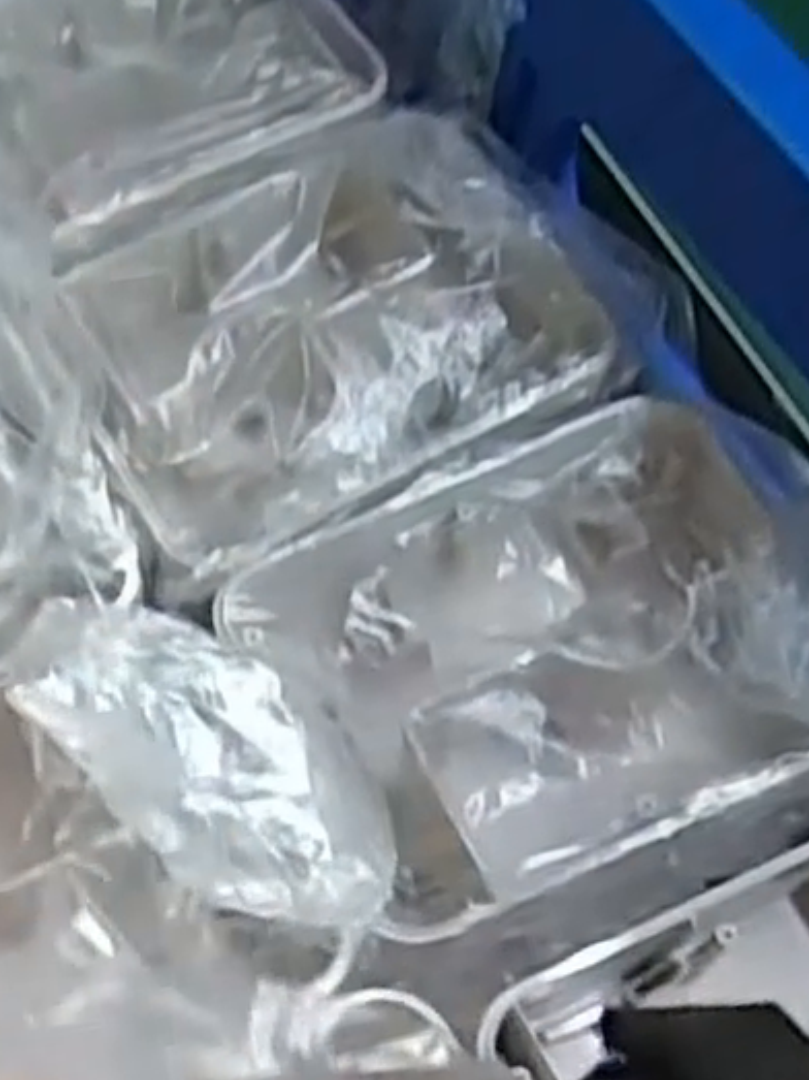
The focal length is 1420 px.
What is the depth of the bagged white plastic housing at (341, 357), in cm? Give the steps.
Edges: (131, 514), (647, 260)
True size ~ 14.9 cm
Apparent size = sqrt((647 - 131)**2 + (514 - 260)**2) = 575 px
Depth = focal length * true size / apparent size = 1420 * 14.9 / 575 = 36.8 cm
